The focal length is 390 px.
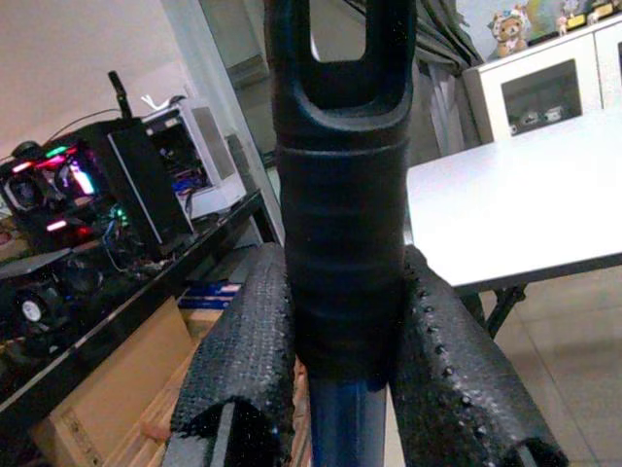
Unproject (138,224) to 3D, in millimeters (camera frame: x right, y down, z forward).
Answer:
(-465, -13, 1058)

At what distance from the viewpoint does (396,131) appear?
0.06m

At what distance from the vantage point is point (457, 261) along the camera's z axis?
0.53 m

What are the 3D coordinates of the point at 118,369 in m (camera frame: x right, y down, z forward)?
(-0.419, 0.306, 0.852)

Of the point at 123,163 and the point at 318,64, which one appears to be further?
the point at 123,163

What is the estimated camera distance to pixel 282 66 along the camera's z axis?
0.06 m

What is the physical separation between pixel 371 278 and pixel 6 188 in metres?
1.47

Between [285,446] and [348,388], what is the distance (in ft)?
0.09

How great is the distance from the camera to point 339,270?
0.231 feet

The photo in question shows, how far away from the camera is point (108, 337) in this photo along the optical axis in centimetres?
83.6

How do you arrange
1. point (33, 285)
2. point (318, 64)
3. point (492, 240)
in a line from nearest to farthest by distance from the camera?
1. point (318, 64)
2. point (492, 240)
3. point (33, 285)

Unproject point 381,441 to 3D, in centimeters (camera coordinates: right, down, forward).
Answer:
(1.7, 5.2, 9.6)

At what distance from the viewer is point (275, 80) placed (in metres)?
0.07

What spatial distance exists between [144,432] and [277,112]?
0.93 m

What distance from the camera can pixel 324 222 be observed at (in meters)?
0.07

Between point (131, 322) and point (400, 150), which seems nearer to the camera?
point (400, 150)

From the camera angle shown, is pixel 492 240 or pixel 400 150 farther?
pixel 492 240

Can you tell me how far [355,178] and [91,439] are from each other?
2.991 feet

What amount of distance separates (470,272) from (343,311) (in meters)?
0.46

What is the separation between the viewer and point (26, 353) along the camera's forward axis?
0.83 m

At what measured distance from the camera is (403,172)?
69 millimetres

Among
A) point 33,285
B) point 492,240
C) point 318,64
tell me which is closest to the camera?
point 318,64

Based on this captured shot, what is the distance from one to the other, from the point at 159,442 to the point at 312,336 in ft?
2.84
